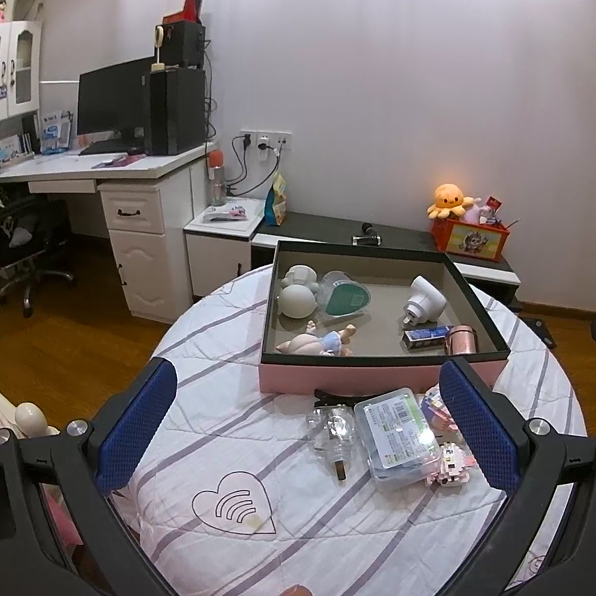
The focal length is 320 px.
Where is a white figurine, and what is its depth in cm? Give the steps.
Pixel: (300, 274)
Edge pixels: (285, 274), (316, 280)
Span in the image = √((316 - 285)² + (280 - 274)²) = 32 px
Real span ≈ 4.2 cm
Distance = focal length · real span / span in the image = 320 · 4.2 / 32 = 42.0 cm
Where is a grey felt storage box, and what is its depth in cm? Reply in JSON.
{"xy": [379, 367], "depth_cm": 29.3}
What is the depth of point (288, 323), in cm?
40.3
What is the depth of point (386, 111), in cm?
124.2
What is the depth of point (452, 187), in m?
1.237
